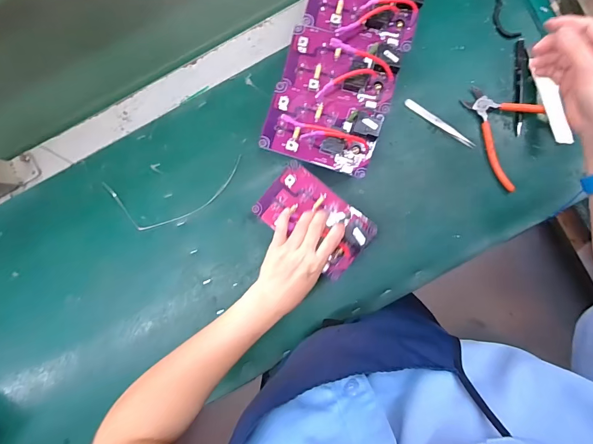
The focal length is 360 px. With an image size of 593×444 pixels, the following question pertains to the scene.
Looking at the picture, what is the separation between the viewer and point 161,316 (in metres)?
0.513

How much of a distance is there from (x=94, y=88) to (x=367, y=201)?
45.4cm

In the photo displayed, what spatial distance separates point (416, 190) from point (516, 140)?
0.526 ft

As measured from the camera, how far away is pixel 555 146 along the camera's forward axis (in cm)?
48.2

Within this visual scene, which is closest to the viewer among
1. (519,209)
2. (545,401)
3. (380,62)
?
(545,401)

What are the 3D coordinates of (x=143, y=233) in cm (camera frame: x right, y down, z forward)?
(-21.6, 1.7, 51.9)

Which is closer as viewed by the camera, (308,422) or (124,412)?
(308,422)

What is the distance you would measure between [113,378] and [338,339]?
0.357m

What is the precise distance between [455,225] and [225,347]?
341 mm

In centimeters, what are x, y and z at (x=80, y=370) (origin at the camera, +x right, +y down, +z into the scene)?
(-29.8, 20.6, 51.2)

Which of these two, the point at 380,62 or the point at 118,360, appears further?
the point at 118,360

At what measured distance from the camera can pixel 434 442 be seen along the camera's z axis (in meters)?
0.215

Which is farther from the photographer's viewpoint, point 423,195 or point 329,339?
point 423,195

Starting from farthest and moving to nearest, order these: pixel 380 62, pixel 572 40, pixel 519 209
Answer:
pixel 519 209
pixel 380 62
pixel 572 40

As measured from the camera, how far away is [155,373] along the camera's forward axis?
35.5cm

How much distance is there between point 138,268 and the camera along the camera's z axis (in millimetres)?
519

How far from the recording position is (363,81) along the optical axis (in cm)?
42.8

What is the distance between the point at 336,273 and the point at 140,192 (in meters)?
0.304

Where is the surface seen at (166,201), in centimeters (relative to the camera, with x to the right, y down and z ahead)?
(-18.4, -3.0, 52.3)

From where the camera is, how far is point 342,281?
509 millimetres

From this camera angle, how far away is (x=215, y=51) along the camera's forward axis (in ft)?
1.705

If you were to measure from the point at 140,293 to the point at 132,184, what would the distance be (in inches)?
6.13

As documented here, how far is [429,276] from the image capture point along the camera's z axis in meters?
0.495
